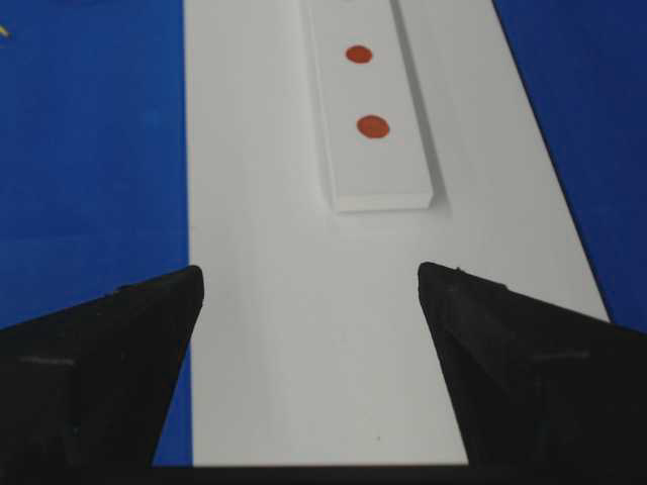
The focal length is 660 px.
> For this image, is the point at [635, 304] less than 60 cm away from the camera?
yes
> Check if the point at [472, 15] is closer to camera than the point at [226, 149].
no
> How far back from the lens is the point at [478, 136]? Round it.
around 41 cm
